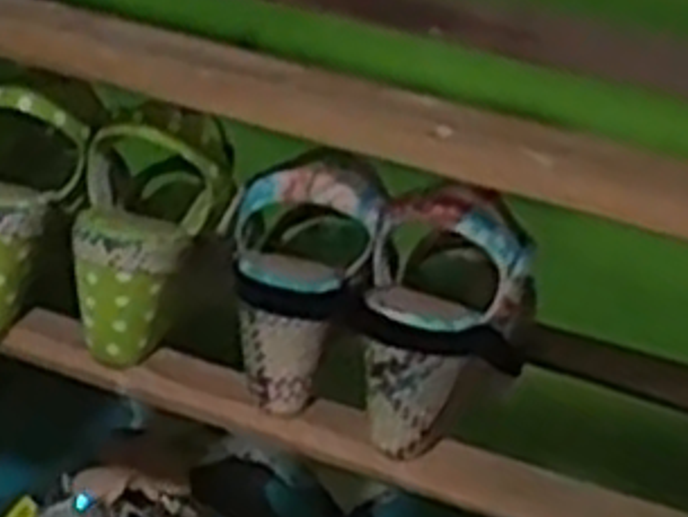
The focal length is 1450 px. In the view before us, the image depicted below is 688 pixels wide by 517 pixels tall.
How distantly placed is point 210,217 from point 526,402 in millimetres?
383

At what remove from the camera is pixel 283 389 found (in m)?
0.801

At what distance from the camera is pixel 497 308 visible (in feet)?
2.588

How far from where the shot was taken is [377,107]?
72.9 centimetres

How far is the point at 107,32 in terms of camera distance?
759 mm

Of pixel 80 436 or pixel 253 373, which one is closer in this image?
pixel 253 373

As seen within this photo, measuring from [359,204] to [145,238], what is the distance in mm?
118

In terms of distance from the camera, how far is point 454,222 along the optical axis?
769 mm

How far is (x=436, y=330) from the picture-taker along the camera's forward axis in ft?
2.453

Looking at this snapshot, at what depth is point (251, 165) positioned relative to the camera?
0.885 m

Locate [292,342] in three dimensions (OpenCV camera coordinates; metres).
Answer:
(-0.028, 0.045, 0.774)

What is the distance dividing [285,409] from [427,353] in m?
0.100

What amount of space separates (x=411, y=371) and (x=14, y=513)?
35.8 cm

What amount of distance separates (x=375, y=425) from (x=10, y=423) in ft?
1.439

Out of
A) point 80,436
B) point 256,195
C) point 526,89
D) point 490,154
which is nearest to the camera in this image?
point 490,154

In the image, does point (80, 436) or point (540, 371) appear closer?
point (540, 371)

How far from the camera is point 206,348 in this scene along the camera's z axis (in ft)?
2.863

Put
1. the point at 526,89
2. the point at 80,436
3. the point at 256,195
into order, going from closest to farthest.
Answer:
the point at 256,195
the point at 526,89
the point at 80,436

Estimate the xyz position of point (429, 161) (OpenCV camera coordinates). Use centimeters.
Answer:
(4.1, -4.7, 71.7)

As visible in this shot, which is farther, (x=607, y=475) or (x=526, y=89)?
(x=607, y=475)

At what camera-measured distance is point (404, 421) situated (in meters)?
0.782

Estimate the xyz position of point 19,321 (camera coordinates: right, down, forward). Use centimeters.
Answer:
(-19.1, 3.7, 84.1)

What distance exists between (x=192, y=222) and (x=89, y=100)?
3.57 inches
